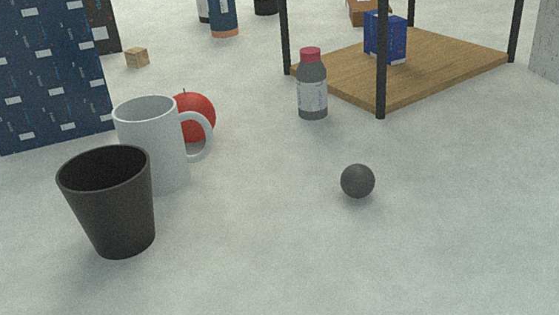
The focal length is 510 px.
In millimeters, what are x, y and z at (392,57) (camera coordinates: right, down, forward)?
(194, -171, 872)

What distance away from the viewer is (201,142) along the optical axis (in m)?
0.729

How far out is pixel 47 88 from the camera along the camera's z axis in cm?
72.1

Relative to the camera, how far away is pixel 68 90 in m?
0.733

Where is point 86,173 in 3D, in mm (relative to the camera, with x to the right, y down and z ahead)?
(-201, 16, 540)

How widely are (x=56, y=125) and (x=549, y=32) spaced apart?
0.761m

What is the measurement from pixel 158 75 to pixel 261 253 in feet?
1.798

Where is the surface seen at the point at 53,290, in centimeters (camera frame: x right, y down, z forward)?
(-21.7, 12.8, 50.0)

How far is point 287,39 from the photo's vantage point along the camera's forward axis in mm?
884

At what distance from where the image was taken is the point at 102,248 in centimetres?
52.2

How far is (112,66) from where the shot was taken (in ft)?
3.365

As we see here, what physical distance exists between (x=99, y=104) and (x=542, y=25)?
69.7 centimetres

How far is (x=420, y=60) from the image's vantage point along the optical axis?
35.07 inches

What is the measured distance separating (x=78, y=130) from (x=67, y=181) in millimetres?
270

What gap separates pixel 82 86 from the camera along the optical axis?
73.8 centimetres

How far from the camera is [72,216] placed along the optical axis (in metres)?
0.601
